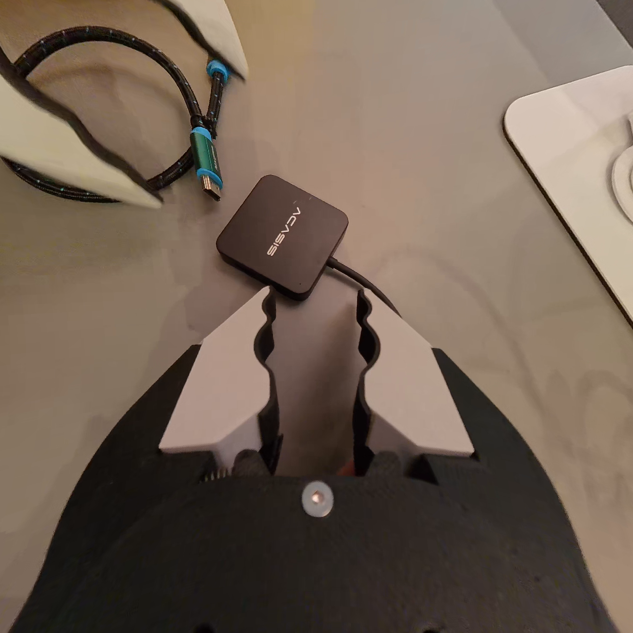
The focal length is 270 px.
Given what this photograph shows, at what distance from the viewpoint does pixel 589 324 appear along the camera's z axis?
0.571ft

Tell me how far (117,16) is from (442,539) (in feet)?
1.116

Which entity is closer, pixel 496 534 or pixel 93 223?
pixel 496 534

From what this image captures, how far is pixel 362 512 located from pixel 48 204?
22.5 cm

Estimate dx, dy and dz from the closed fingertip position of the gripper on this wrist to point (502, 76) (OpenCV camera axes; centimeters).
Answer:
(15.2, -18.1, 6.5)

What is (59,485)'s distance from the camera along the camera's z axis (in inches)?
5.04

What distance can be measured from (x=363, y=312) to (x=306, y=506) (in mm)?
87

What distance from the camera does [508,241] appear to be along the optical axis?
18.3 cm

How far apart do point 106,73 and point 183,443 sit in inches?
10.11

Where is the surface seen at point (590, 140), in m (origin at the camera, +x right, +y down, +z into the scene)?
(0.212, -0.136, 0.205)

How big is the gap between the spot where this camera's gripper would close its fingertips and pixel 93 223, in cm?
14.0

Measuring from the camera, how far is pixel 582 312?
0.176 metres

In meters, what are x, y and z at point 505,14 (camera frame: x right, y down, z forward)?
(0.167, -0.267, 0.234)

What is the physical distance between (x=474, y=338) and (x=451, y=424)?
11.8cm

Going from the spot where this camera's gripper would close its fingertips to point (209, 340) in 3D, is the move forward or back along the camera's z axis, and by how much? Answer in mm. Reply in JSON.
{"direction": "back", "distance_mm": 58}

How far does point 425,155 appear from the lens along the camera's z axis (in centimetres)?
19.3

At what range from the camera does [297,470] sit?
0.140m

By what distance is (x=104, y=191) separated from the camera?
120mm

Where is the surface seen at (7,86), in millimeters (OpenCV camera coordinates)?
(-98, -73, 85)

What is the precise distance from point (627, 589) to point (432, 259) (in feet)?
0.673

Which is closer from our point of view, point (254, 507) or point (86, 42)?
point (254, 507)

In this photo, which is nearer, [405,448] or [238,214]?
[405,448]

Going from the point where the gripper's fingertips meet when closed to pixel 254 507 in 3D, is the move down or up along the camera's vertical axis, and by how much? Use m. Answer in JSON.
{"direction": "down", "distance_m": 0.050}

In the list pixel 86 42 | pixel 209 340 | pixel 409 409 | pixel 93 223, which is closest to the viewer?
pixel 409 409

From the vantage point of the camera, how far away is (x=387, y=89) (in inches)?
7.99

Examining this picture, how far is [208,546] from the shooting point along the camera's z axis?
0.143 ft

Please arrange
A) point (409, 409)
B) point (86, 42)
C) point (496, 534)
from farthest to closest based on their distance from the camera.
point (86, 42) > point (409, 409) > point (496, 534)
